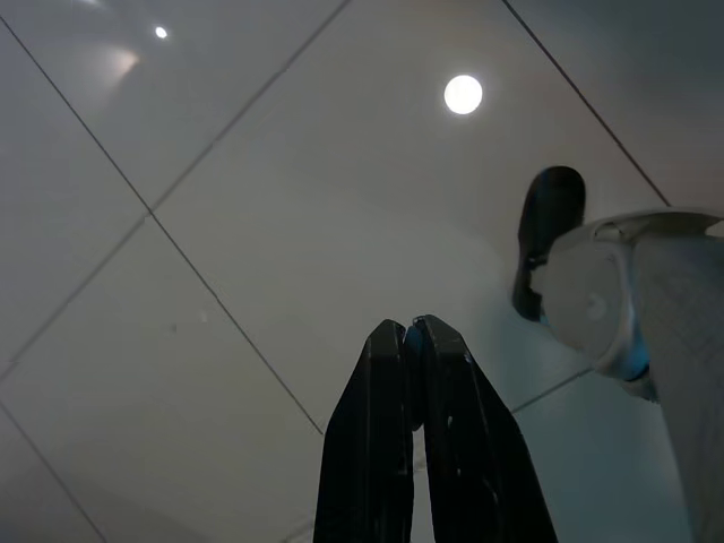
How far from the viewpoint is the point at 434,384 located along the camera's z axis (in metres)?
0.080

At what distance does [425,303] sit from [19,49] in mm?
806

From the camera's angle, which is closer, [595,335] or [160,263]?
[595,335]

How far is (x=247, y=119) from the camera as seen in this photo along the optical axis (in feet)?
2.220

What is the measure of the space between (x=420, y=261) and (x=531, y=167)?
0.618ft

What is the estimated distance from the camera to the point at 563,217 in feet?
1.788

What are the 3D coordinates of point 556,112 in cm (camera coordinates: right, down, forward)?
(23.6, -19.6, 57.1)

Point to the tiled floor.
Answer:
(226, 226)

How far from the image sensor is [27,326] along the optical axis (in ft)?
2.918

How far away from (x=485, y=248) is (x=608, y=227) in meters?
0.361

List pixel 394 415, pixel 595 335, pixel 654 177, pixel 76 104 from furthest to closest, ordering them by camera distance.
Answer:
1. pixel 76 104
2. pixel 654 177
3. pixel 595 335
4. pixel 394 415

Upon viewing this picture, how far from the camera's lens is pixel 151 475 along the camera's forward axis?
87.6 centimetres

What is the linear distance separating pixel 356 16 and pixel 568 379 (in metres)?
0.556

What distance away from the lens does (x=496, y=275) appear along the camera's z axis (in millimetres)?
619

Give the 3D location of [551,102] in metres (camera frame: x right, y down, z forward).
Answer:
(0.231, -0.209, 0.571)

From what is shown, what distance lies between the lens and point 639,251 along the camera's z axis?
0.207 metres

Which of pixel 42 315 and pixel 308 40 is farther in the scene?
pixel 42 315

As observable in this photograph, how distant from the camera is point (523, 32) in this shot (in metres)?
0.565
